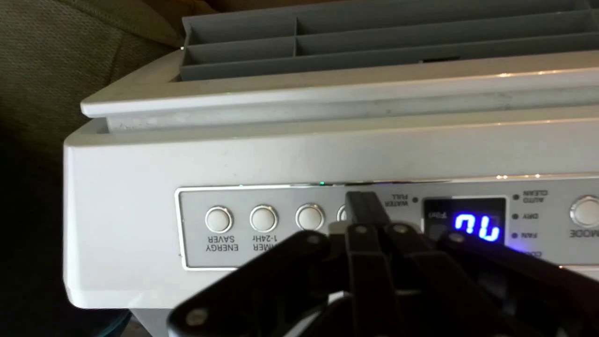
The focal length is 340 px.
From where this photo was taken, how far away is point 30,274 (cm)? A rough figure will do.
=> 28 cm
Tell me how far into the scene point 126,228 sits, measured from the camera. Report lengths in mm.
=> 202 mm
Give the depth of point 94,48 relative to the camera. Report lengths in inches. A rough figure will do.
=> 12 in
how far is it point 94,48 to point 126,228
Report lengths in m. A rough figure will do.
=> 0.21 m
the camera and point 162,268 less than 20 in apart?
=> Yes
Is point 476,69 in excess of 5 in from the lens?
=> Yes
